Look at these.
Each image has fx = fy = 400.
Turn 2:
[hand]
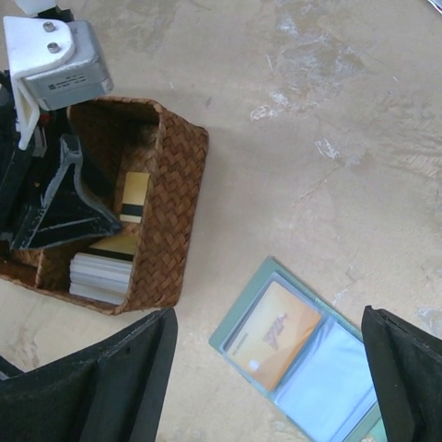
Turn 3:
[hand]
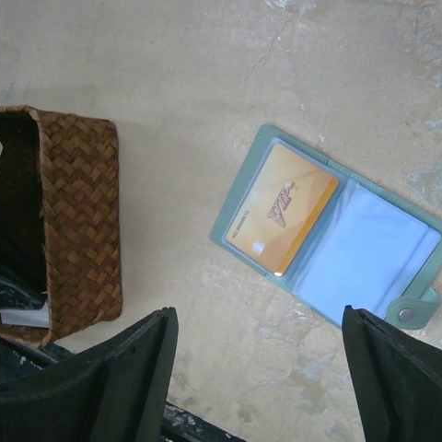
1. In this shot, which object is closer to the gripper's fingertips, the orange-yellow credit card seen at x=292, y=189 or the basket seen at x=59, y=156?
orange-yellow credit card
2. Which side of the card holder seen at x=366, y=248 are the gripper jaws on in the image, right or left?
left
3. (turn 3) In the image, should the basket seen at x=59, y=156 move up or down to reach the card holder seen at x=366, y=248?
down
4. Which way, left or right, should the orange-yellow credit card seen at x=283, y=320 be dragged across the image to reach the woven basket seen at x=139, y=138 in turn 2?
left
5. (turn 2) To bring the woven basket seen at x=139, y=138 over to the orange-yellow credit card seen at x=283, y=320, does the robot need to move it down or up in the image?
down
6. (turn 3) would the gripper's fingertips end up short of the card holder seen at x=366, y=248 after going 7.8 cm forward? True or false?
True.
